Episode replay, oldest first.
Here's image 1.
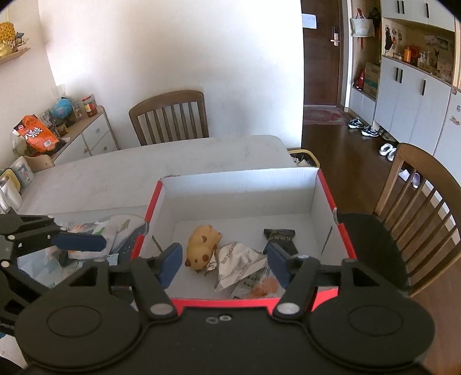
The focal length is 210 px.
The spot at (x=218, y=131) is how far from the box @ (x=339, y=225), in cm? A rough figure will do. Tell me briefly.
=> About 120 centimetres, straight-line.
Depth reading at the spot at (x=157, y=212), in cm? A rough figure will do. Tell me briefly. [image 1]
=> Somewhere near 33 centimetres.
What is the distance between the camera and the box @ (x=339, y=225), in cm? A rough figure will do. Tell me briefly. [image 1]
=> Looks like 25 centimetres.
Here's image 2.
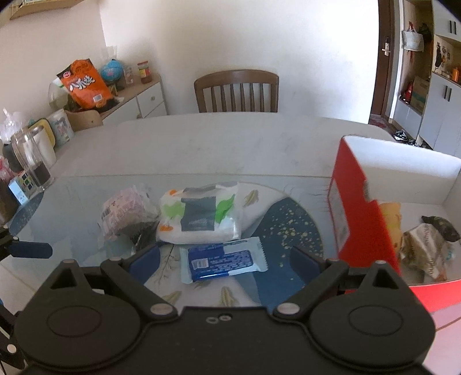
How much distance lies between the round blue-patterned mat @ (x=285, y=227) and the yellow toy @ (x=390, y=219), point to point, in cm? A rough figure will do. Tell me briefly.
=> 15 centimetres or so.
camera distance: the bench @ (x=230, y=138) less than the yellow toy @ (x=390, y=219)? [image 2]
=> No.
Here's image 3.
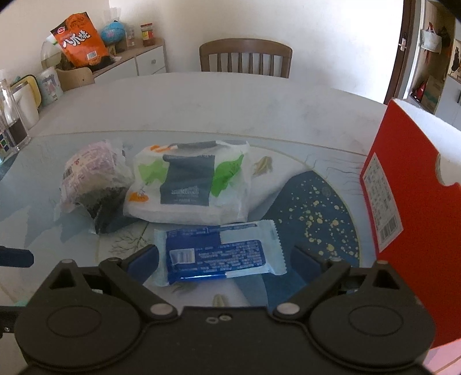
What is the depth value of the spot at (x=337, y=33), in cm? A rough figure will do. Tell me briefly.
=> About 73 centimetres.
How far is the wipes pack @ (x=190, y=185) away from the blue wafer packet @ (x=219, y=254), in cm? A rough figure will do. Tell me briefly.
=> Around 6 centimetres, point to point.
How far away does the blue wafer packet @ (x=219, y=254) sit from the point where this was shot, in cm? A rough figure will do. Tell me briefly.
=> Roughly 15 centimetres.
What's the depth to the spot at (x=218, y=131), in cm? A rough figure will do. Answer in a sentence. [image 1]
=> It's about 135 centimetres away.
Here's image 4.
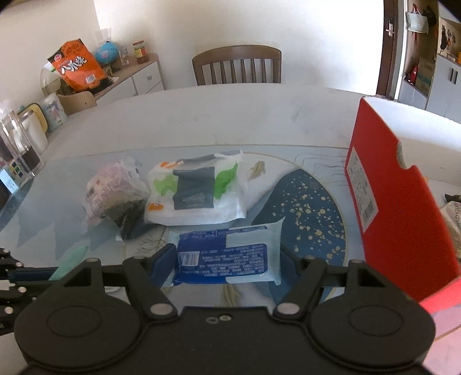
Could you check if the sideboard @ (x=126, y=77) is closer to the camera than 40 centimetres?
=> No.
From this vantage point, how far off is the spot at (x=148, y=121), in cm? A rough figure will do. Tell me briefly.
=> Roughly 43 centimetres from the viewpoint.
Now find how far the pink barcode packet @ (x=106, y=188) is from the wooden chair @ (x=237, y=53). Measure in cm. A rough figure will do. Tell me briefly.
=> Looks like 100 centimetres.
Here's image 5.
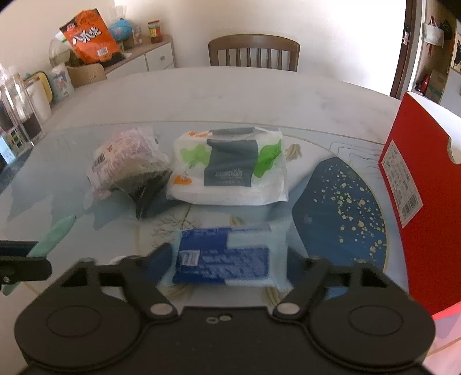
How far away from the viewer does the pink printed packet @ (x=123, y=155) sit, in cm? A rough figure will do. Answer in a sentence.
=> It's about 20 centimetres away.
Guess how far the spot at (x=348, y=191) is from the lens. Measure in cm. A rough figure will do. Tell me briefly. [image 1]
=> 149 centimetres from the camera.
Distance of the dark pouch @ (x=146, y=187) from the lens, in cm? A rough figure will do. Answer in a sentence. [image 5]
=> It's about 18 centimetres away.
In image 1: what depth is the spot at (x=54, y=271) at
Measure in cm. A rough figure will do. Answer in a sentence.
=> I'd say 35 centimetres.
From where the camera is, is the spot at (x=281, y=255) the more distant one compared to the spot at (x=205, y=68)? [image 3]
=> No.
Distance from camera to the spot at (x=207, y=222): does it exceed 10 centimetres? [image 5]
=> Yes.
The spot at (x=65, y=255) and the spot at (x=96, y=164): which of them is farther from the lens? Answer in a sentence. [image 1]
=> My answer is the spot at (x=96, y=164).
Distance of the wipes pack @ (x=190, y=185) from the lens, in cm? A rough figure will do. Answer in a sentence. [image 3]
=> I'd estimate 18 centimetres.
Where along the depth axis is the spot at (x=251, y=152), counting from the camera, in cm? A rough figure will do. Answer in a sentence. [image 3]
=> The camera is 26 centimetres from the spot at (x=251, y=152).
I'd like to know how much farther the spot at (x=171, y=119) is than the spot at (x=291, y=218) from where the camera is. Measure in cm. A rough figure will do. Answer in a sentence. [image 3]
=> It's 13 centimetres farther away.
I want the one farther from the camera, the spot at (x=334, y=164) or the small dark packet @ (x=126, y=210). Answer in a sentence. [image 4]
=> The spot at (x=334, y=164) sits farther back.
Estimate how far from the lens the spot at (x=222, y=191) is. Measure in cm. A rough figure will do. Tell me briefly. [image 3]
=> 17 centimetres.
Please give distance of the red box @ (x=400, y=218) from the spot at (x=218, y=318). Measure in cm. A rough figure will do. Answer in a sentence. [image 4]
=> It comes to 15 centimetres.
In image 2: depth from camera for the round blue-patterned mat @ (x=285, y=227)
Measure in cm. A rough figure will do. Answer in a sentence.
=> The round blue-patterned mat @ (x=285, y=227) sits about 28 centimetres away.
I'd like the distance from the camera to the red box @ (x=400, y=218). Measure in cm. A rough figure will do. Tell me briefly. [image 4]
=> 12 centimetres from the camera.
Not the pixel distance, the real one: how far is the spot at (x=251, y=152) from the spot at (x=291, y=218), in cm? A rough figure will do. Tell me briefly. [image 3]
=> Looks like 10 centimetres.
